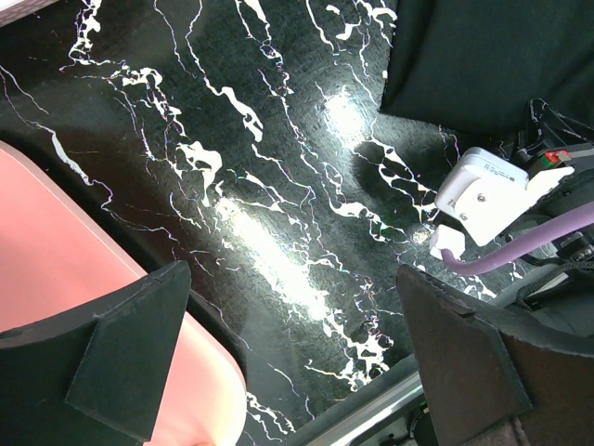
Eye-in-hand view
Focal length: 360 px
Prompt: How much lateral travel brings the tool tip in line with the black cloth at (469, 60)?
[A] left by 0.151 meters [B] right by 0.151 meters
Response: B

